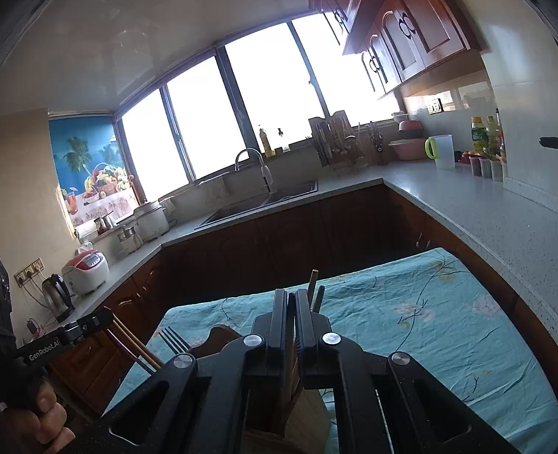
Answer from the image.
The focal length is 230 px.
What's the distance between the point at (452, 387) and the point at (127, 157)?
(A) 128 centimeters (B) 276 centimeters (C) 1289 centimeters (D) 596 centimeters
(B)
What depth does the camera see the point at (113, 266) at?
(A) 68 centimeters (B) 132 centimeters (C) 259 centimeters
(B)
Can you tell how far the point at (127, 157) is from the camera?
(A) 64 centimeters (B) 37 centimeters (C) 112 centimeters (D) 196 centimeters
(D)
Can you tell how far the point at (349, 89) is from the camera?
(A) 153 centimeters (B) 237 centimeters
(A)
Estimate depth: the point at (452, 387).
(A) 6 centimeters (B) 10 centimeters (C) 26 centimeters (D) 16 centimeters
(D)
Distance of the point at (110, 347) from the lens?
(A) 77 centimeters (B) 29 centimeters (C) 47 centimeters
(A)
checking depth order, the point at (428, 343) or the point at (181, 102) nearer the camera?
(A) the point at (428, 343) (B) the point at (181, 102)
(A)
how far apart the point at (110, 347) and the point at (181, 102)
(A) 483 centimeters (B) 203 centimeters (C) 313 centimeters
(B)
